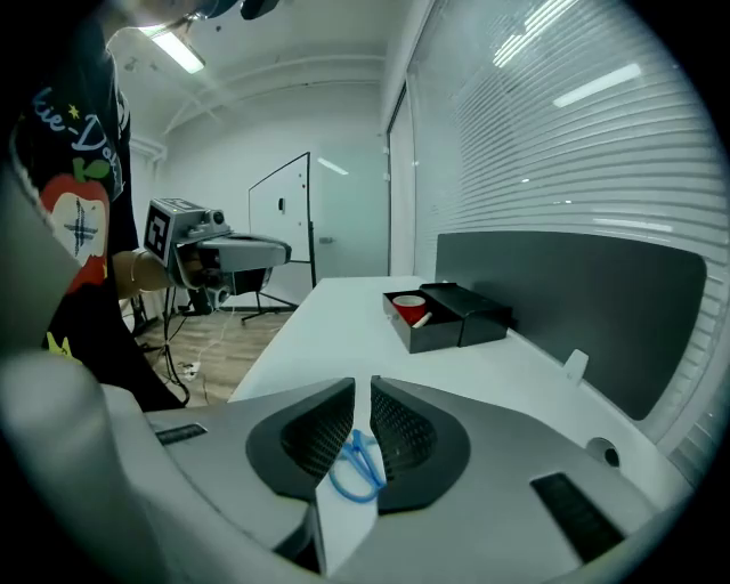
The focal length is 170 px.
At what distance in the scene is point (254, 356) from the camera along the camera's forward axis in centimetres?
135.8

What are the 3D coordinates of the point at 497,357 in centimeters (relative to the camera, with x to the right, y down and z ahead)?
(26.3, 13.4, 27.8)

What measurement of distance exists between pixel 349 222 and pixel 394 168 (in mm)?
836

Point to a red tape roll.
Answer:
(411, 307)

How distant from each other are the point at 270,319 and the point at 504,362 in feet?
7.749

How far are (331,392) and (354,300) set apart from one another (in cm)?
55.1

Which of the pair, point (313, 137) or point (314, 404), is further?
point (313, 137)

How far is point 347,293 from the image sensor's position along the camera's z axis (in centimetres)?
71.8

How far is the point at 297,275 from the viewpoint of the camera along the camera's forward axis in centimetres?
202.1

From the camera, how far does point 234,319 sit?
6.518 ft

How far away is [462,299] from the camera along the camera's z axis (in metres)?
0.410

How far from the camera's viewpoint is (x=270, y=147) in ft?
5.730

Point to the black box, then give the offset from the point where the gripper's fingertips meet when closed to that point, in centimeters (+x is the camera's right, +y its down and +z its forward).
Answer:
[439,314], offset (19.6, 0.9, 30.7)

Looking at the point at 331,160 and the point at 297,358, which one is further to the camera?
the point at 331,160

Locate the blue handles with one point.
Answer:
(356, 462)

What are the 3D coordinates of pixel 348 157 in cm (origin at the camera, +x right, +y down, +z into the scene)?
(-19.9, -158.4, 176.2)

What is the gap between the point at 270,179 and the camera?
4.606ft

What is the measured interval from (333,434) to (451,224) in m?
0.798

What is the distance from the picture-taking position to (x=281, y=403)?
0.066 m

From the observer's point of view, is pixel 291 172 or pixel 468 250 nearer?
pixel 468 250
